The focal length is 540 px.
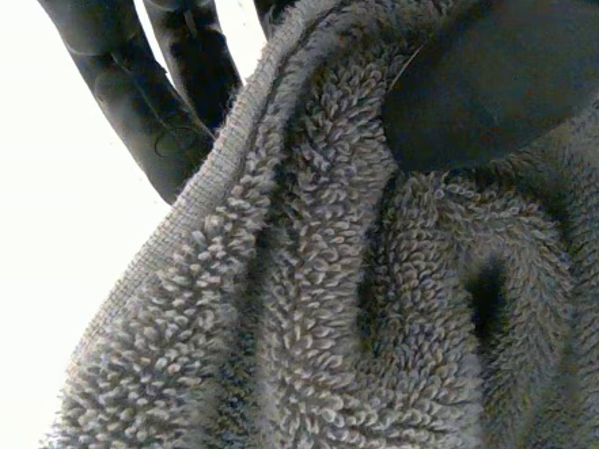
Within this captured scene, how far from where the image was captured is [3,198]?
1.954 feet

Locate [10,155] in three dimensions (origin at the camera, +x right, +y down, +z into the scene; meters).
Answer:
(-0.306, -0.074, 0.592)

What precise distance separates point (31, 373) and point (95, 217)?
18.6cm

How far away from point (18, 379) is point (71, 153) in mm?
255

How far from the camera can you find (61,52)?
1.948 ft

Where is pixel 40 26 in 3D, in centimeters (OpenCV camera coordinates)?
(-27.5, -21.2, 58.5)

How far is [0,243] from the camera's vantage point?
0.600 m

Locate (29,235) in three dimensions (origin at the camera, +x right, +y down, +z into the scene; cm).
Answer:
(-29.2, 1.1, 60.6)

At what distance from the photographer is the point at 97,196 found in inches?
24.40

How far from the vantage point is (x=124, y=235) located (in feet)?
2.076

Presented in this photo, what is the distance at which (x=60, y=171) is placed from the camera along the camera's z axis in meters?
0.607

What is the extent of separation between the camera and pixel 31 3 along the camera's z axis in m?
0.581

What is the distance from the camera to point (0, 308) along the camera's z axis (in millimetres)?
608

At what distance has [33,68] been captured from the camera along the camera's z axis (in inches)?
23.15
